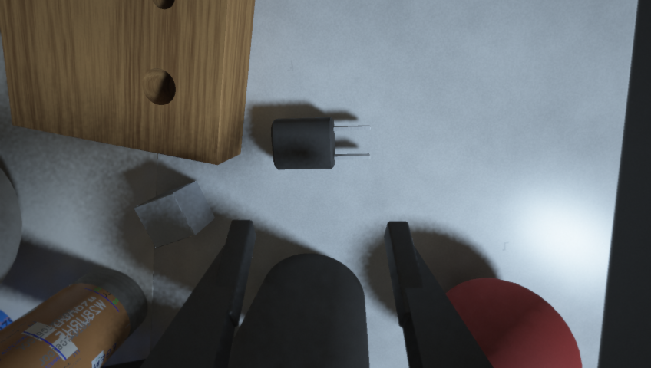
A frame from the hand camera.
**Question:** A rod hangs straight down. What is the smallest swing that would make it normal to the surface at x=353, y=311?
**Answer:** around 89°

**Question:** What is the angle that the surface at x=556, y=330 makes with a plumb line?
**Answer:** around 27°

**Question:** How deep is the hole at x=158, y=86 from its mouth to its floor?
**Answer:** around 1.8 cm

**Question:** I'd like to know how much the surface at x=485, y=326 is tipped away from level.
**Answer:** around 63°

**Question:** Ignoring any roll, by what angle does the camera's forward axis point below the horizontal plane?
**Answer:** around 73°

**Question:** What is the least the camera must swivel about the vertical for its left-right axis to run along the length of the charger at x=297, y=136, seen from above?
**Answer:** around 2°

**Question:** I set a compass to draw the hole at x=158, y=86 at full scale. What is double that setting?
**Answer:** around 1.4 cm

